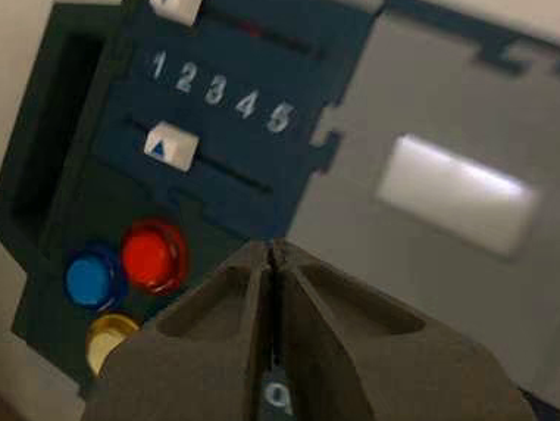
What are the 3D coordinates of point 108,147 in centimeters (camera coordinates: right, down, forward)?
(-7.7, -2.8, 27.2)

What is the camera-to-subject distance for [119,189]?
271 millimetres

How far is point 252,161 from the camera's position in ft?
0.81

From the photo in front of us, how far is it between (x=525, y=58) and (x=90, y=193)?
0.18 meters

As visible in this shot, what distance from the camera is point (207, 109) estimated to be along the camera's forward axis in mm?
252

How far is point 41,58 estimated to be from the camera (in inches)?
11.09

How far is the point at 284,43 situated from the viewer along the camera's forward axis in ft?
0.78

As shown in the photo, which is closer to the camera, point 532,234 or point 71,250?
point 532,234

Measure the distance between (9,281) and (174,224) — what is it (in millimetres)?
205

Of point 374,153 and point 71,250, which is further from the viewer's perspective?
point 71,250

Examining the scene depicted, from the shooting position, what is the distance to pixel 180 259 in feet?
0.85

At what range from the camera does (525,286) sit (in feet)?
0.71

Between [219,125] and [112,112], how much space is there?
54 mm

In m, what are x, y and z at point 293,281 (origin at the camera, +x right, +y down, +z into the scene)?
(0.002, 0.013, 0.115)

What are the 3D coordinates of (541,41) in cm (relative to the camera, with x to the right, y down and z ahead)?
(8.6, -5.6, 20.8)

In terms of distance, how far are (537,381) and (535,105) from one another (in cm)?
9.1

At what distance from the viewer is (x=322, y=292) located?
109 mm

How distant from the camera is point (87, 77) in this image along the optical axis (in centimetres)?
29.5

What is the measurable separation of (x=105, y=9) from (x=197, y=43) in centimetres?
5.3

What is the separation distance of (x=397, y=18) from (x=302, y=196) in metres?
0.07
